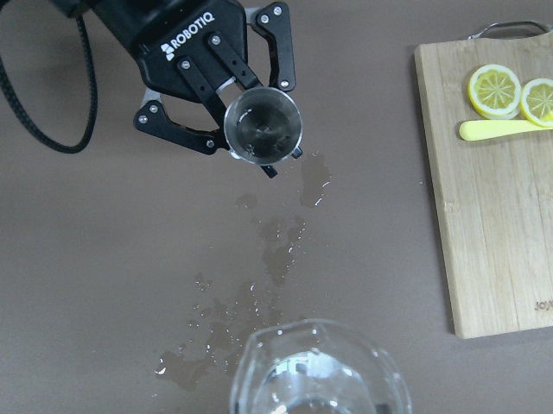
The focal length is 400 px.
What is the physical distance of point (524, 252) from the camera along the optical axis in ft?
1.432

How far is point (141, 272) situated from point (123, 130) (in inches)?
6.20

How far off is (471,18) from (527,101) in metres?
0.120

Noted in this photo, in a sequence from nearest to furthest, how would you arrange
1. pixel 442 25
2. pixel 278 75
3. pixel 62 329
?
pixel 278 75 < pixel 62 329 < pixel 442 25

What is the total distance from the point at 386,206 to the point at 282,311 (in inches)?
6.52

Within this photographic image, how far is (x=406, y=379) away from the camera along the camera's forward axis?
0.439 metres

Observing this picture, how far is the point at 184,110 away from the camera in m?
0.448

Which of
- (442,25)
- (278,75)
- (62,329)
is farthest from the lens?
(442,25)

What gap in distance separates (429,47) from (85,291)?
0.464 metres

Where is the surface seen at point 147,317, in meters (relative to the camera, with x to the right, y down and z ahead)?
(-0.140, 0.121, 0.430)

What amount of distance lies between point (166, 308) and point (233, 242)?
10.1 cm

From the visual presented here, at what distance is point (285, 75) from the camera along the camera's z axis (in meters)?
0.279

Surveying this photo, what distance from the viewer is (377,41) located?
1.520ft

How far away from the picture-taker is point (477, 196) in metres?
0.438

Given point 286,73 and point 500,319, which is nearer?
point 286,73

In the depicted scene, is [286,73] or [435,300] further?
[435,300]

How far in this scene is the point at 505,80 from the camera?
0.439 metres

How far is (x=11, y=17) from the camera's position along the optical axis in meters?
0.445

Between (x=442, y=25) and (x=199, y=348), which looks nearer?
(x=199, y=348)

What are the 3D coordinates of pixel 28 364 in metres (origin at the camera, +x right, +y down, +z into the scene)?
(-0.263, 0.168, 0.420)

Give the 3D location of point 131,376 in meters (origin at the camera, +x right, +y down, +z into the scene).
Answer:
(-0.155, 0.182, 0.425)

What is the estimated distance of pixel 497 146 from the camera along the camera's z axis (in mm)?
443

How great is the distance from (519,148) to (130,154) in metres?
0.432
